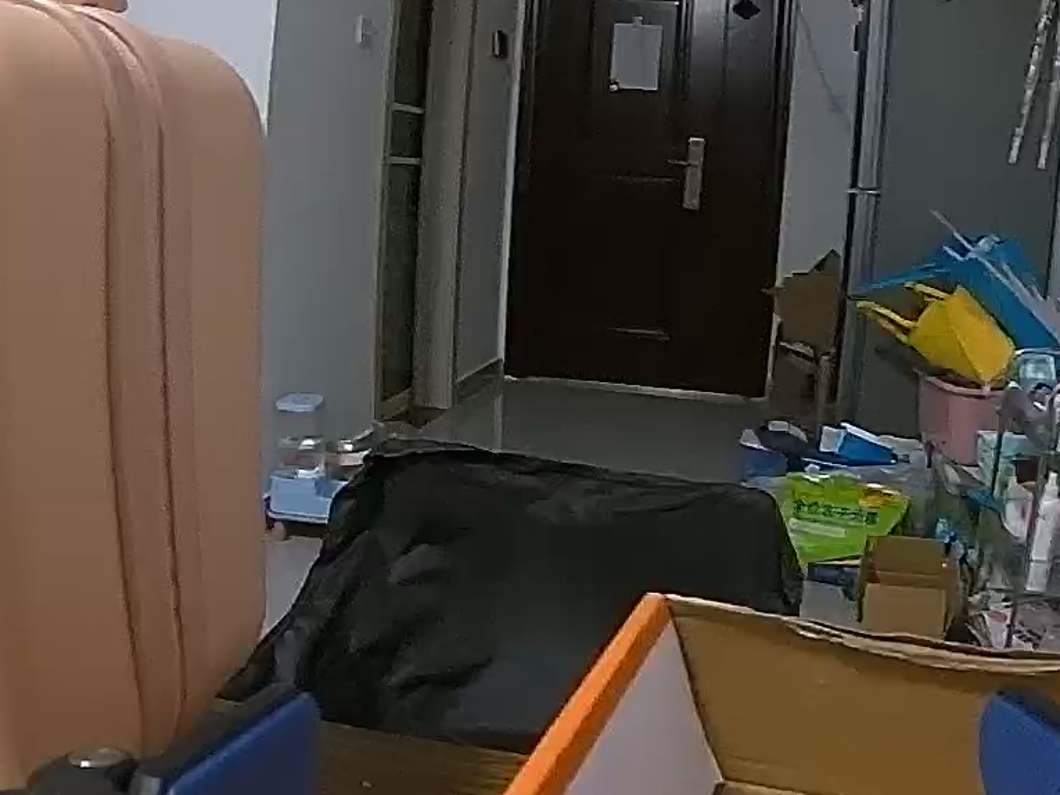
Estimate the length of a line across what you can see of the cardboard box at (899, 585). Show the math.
Real size ≈ 20.9 cm
Edge pixels: (859, 581), (961, 593)
Apparent size = sqrt((961 - 859)^2 + (593 - 581)^2) = 103 px
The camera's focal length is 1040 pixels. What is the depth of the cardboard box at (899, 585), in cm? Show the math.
Distance = focal length * real size / apparent size = 1040 * 20.9 / 103 = 211.0 cm
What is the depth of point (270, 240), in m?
2.456
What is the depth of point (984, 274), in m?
2.220
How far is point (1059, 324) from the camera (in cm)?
201.0
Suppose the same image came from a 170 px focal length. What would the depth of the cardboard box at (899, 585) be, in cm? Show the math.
Distance = focal length * real size / apparent size = 170 * 20.9 / 103 = 34.5 cm
